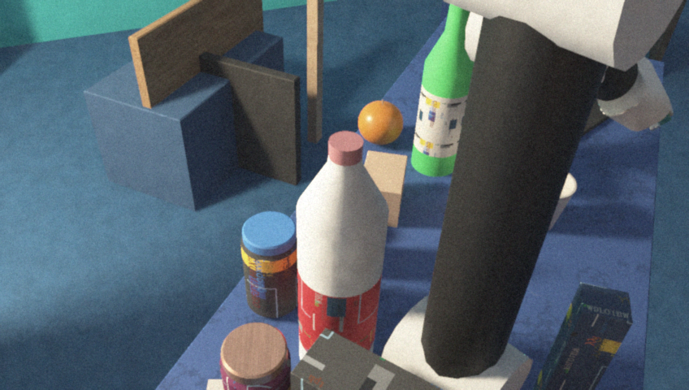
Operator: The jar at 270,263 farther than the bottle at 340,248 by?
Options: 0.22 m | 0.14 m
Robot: 0.14 m
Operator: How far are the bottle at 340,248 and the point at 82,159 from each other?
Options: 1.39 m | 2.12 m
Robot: 2.12 m
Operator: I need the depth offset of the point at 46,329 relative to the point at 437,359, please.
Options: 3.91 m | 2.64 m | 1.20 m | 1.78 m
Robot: 1.20 m
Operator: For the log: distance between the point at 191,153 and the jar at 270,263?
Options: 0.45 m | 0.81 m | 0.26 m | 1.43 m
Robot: 1.43 m
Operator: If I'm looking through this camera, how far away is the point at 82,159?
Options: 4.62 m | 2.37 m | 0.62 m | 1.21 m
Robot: 2.37 m
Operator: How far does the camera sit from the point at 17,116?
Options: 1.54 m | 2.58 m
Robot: 2.58 m
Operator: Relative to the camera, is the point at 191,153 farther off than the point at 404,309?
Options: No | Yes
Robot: Yes
